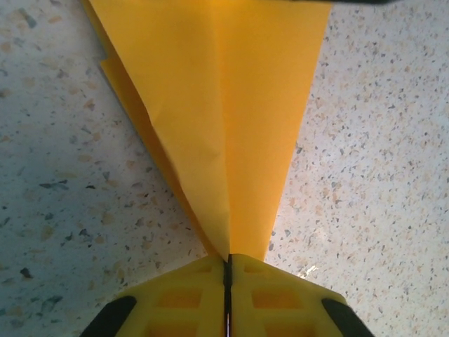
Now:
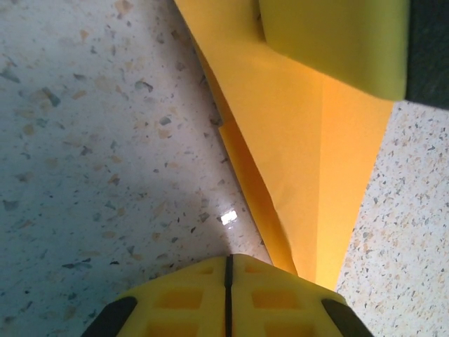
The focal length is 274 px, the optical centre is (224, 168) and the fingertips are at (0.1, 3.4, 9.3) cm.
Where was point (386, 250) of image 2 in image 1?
[355, 202]
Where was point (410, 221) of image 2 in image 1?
[375, 175]
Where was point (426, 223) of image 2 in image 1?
[392, 179]
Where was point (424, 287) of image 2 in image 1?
[393, 242]
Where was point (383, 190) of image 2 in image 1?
[348, 142]
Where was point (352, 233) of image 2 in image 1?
[321, 181]
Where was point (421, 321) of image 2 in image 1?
[392, 277]
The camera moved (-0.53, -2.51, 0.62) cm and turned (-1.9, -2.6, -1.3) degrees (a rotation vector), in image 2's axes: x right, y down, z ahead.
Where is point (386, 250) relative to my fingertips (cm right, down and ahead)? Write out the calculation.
Same point in image 1: (355, 202)
Lens distortion: small
With the camera's turn undone = (355, 202) rotated by (1.9, 2.6, 1.3) degrees = (369, 197)
Parallax in y = 197 - 250 = -53 px
Pixels from centre = 197 - 168 = 29 px
Depth = (focal length · move down - pixels from centre · move ahead) / parallax = (274 · (-2.51) - 29 · 0.62) / (-53) = (-687.74 - 17.98) / (-53) = -705.72 / (-53) = 13.3 cm
Right of the camera ≈ 8.0 cm
Down from the camera ≈ 4.1 cm
Offset = (right, down, depth) - fingertips = (8.0, 4.1, 13.3) - (0.1, 3.4, 9.3) = (7.9, 0.7, 4.0) cm
Between the fingers? no
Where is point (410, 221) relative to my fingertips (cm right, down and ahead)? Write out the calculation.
Same point in image 1: (375, 175)
Lens distortion: small
With the camera's turn undone = (375, 175) rotated by (1.9, 2.6, 1.3) degrees = (391, 170)
Parallax in y = 170 - 221 = -51 px
Pixels from centre = 170 - 168 = 2 px
Depth = (focal length · move down - pixels from centre · move ahead) / parallax = (274 · (-2.51) - 2 · 0.62) / (-51) = (-687.74 - 1.24) / (-51) = -688.98 / (-51) = 13.5 cm
Right of the camera ≈ 9.3 cm
Down from the camera ≈ 2.7 cm
Offset = (right, down, depth) - fingertips = (9.3, 2.7, 13.5) - (0.1, 3.4, 9.3) = (9.2, -0.7, 4.2) cm
Between the fingers? no
